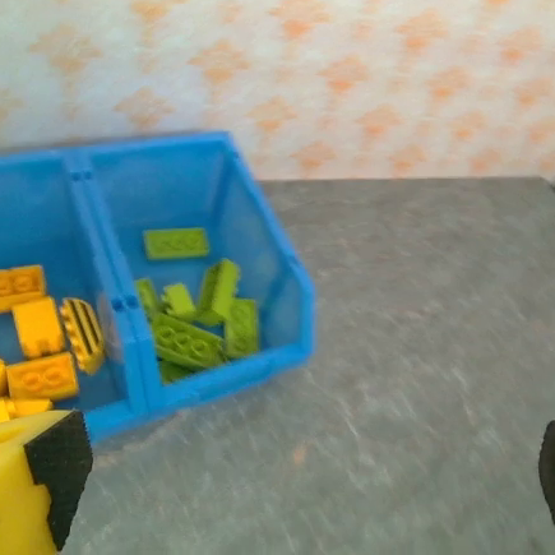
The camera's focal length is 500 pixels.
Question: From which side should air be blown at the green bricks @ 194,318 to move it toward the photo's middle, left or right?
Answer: Left

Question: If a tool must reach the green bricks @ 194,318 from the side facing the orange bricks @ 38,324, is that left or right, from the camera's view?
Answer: Left

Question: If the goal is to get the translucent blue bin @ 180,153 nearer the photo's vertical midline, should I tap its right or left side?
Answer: Left

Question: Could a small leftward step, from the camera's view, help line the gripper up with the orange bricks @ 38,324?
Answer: Yes

